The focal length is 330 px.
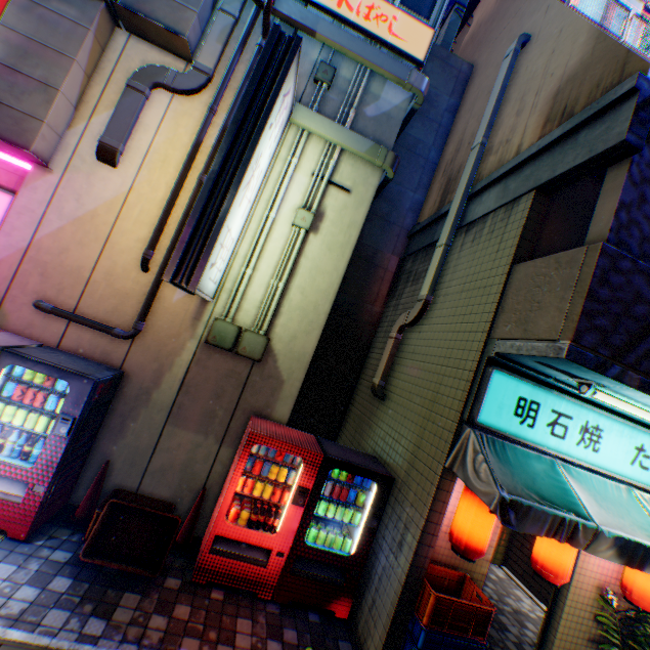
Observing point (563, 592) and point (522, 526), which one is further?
point (563, 592)

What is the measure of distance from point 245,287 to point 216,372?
4.78 feet

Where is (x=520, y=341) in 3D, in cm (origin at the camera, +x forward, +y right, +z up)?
(376, 225, -19)

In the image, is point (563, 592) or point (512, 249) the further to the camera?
point (563, 592)

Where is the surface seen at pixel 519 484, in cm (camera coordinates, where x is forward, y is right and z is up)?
(377, 224, -184)

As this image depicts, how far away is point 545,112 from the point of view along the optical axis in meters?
4.94

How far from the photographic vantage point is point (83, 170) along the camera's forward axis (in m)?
5.03

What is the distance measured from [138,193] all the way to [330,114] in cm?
350

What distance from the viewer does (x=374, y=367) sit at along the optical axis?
7663 millimetres

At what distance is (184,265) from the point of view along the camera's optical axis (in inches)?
148

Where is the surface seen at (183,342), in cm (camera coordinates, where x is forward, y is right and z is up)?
(524, -225, -28)

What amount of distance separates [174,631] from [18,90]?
7106 mm

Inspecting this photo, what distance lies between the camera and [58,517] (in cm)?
455

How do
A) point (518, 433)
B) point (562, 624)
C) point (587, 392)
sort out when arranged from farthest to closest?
point (562, 624)
point (518, 433)
point (587, 392)

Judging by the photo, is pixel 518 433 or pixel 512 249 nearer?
pixel 518 433

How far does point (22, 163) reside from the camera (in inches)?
208

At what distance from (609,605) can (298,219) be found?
308 inches

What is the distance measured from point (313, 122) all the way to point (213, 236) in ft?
10.3

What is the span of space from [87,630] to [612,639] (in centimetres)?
722

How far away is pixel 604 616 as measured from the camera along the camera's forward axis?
5239mm

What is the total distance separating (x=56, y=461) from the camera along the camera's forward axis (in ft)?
13.3

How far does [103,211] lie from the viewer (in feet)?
16.6

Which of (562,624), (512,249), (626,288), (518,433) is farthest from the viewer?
(562,624)
